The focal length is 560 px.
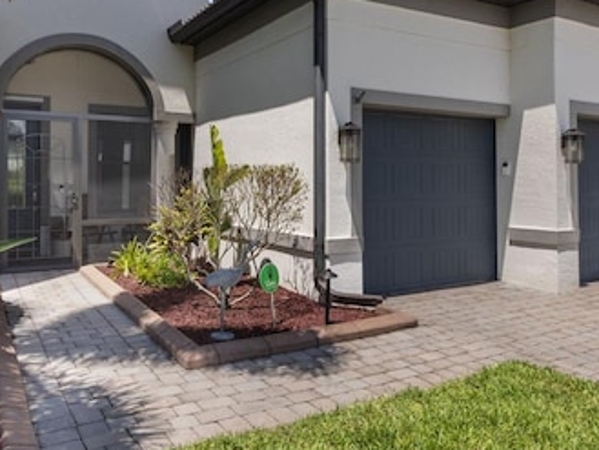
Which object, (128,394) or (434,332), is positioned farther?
(434,332)

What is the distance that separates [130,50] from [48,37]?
4.72ft

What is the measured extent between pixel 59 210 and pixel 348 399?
7.68m

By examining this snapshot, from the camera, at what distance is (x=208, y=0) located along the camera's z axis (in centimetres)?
1095

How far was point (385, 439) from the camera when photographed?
378 cm

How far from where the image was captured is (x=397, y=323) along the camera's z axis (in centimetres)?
646

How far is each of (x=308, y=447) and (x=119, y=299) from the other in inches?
177

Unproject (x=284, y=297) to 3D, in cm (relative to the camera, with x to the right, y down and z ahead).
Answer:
(-20, 95, 749)

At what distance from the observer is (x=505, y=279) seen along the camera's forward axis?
29.8 feet

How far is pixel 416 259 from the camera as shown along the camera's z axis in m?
8.39

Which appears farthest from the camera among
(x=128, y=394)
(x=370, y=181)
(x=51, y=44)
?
(x=51, y=44)

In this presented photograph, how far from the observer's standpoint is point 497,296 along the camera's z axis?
8211mm

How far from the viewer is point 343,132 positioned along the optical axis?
23.2 feet

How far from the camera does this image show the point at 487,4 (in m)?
8.38

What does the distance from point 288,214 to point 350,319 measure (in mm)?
1891

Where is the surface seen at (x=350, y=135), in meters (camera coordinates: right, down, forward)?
(0.64, -1.15, 7.09)

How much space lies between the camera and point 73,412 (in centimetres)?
427

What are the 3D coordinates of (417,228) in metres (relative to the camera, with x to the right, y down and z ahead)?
(1.74, 0.03, 8.35)

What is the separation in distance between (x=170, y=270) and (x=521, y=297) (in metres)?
5.03

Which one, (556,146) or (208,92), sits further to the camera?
(208,92)

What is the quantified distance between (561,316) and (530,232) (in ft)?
5.64

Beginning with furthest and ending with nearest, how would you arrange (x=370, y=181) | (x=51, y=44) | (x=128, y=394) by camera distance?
(x=51, y=44)
(x=370, y=181)
(x=128, y=394)

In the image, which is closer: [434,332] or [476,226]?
[434,332]
